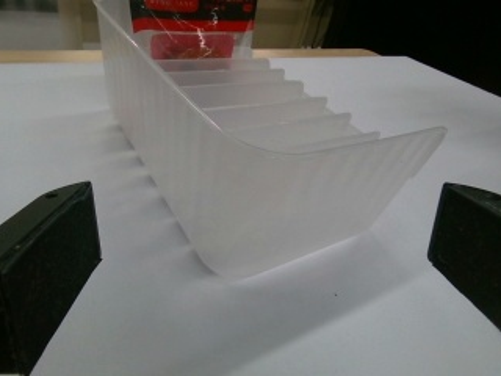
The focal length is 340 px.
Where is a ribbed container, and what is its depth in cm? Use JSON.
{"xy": [277, 182], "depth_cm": 13.6}
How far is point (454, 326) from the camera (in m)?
0.19
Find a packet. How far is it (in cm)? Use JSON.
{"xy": [185, 28], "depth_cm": 25.9}
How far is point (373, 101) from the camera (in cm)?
44.7
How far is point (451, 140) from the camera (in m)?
0.39
